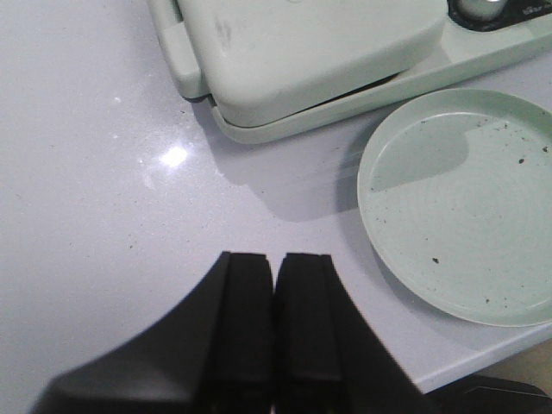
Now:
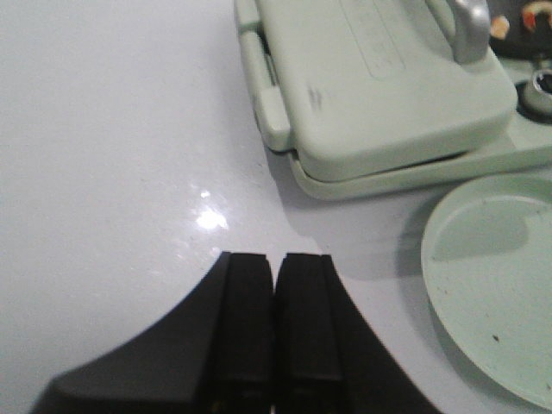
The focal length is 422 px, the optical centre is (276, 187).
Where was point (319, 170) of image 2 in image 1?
[239, 116]
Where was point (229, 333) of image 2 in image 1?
on the gripper
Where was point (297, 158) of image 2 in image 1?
[214, 103]
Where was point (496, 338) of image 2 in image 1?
[435, 260]
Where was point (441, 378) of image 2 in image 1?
[384, 306]
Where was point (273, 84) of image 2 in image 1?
[177, 20]
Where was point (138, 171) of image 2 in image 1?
[49, 134]
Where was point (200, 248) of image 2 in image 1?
[130, 212]
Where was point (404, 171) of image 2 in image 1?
[333, 103]
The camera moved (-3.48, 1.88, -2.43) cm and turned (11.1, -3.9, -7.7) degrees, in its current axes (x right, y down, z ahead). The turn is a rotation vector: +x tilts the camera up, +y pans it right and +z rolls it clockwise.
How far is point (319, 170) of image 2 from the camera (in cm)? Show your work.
Match in image 1: (239, 116)
Lens distortion: small
With the camera's turn undone = (239, 116) rotated by (-11.1, 3.9, 7.7) degrees = (272, 196)
Disparity in x = 272 − 319 = -47 px
Pixels from centre = 272 − 276 = -4 px
Depth = (focal length × move right − pixels from centre × move ahead) / disparity = (422 × (-3.48) − (-4) × (-2.43)) / (-47) = (-1468.56 − 9.72) / (-47) = -1478.28 / (-47) = 31.5 cm
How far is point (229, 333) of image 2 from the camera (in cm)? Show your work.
Match in image 1: it moves with the camera, so can't triangulate
Estimated depth ≈ 8.2 cm
